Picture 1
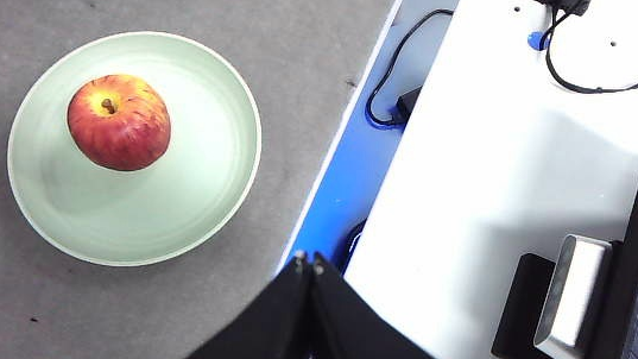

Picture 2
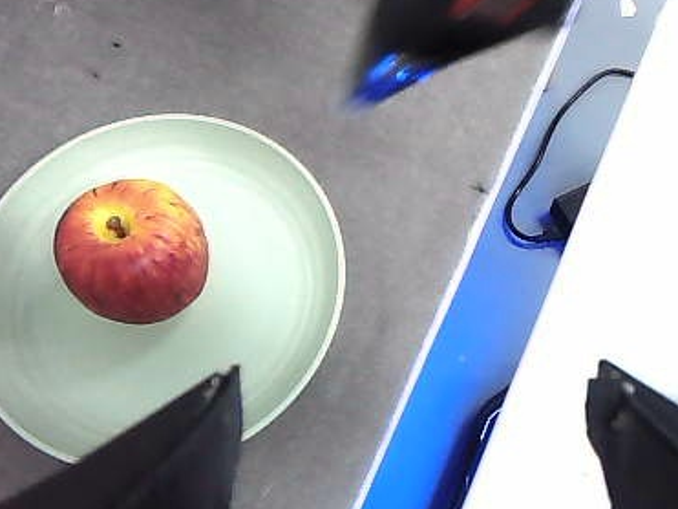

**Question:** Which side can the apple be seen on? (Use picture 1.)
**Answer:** left

